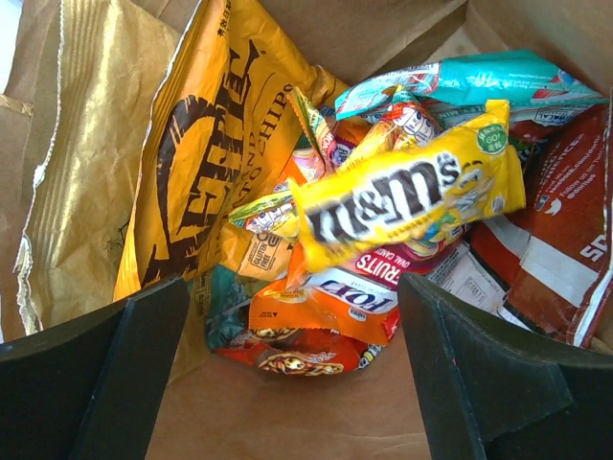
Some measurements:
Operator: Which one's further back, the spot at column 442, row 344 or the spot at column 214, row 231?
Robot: The spot at column 214, row 231
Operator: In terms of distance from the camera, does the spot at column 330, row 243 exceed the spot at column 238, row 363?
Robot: Nope
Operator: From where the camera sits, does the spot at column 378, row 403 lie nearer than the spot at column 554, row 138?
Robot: Nope
